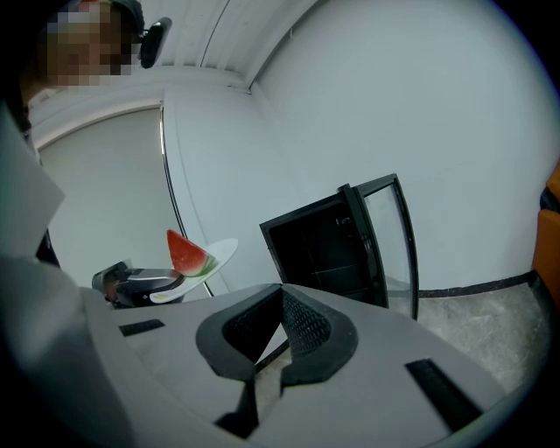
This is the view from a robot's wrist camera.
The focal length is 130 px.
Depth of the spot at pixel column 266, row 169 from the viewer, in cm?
108.9 centimeters
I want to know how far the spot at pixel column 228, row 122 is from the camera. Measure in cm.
96.3 centimeters
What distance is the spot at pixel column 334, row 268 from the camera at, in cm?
68.3 centimeters
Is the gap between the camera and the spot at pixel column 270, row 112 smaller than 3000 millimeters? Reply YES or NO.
YES
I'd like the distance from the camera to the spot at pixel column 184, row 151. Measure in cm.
72.6 centimeters
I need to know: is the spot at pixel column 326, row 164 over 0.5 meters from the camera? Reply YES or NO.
YES
